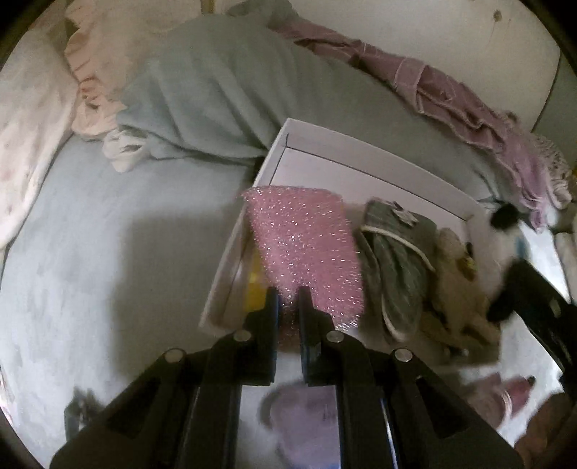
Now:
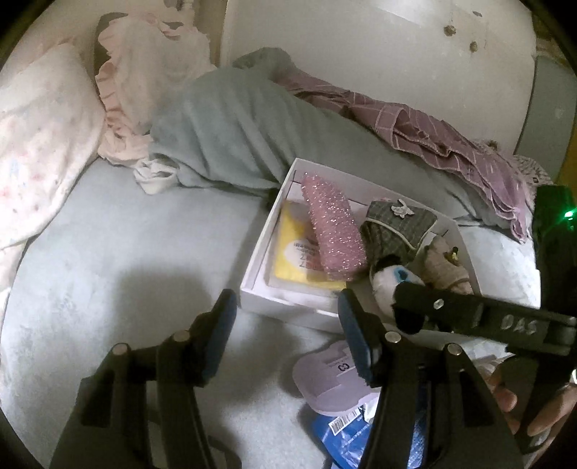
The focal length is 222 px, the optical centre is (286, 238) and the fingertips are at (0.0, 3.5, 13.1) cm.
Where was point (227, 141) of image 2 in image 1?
[201, 103]
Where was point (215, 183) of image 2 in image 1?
[191, 153]
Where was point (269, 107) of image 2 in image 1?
[256, 60]
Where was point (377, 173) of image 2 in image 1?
[392, 140]
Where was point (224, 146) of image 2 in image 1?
[198, 109]
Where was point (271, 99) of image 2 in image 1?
[260, 50]
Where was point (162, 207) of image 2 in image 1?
[132, 188]
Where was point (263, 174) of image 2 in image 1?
[248, 138]
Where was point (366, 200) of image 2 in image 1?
[380, 171]
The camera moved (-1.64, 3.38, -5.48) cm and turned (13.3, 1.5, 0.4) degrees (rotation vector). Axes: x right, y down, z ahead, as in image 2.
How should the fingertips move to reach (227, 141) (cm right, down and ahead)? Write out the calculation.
Same point in image 1: (201, 103)
Lens distortion: too large to triangulate
Estimated depth ≈ 26.3 cm
Right of the camera ≈ -7.7 cm
Down from the camera ≈ -12.5 cm
From the fingertips = (right, down, depth) - fingertips = (-7.7, -12.5, 26.3) - (0.0, 3.5, 13.1) = (-7.7, -16.0, 13.2) cm
Is that point where the fingertips would close? no
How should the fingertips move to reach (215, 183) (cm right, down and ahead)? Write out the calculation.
Same point in image 1: (191, 153)
Lens distortion: too large to triangulate
Estimated depth ≈ 30.2 cm
Right of the camera ≈ -10.2 cm
Down from the camera ≈ -7.8 cm
From the fingertips = (right, down, depth) - fingertips = (-10.2, -7.8, 30.2) - (0.0, 3.5, 13.1) = (-10.2, -11.3, 17.1) cm
Is that point where the fingertips would close? no
